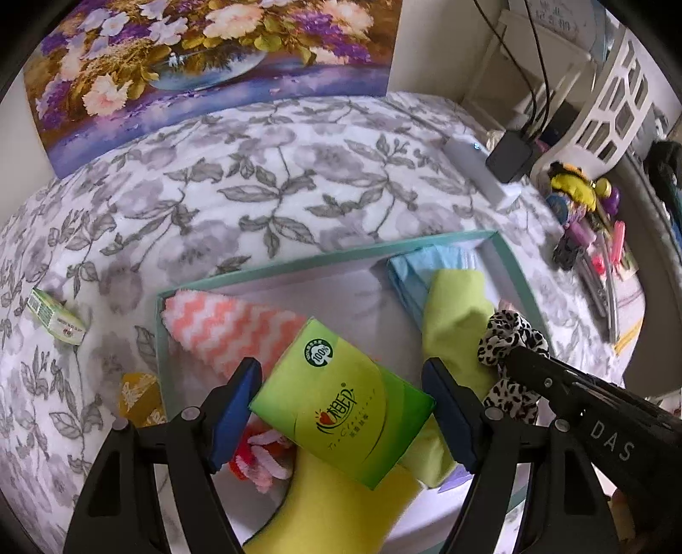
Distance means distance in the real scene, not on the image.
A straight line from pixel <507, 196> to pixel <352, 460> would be 319 mm long.
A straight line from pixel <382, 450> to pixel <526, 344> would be 109 mm long.
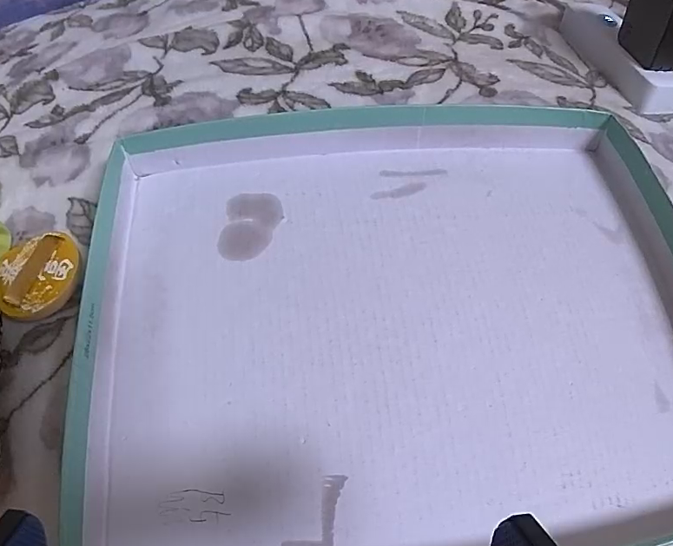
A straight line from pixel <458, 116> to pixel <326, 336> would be 149 mm long.
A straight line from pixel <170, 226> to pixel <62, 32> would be 309 mm long.
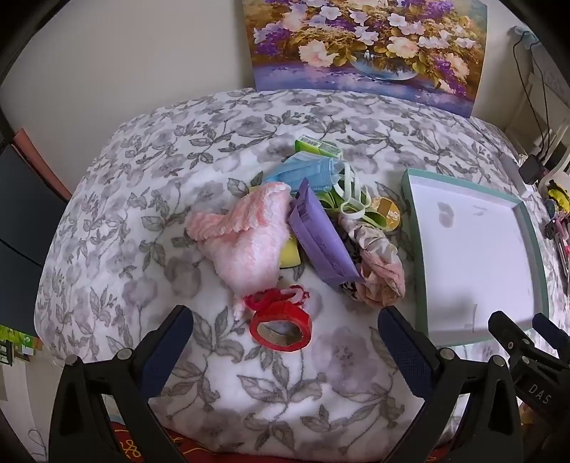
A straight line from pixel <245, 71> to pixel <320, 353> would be 641 mm long.
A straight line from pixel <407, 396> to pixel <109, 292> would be 422 mm long.
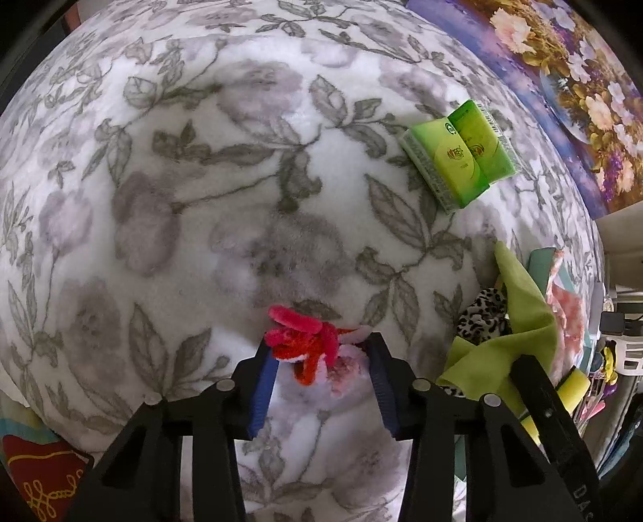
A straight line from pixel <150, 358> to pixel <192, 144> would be 127 mm long.
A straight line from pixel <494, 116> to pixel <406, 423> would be 306 mm long.
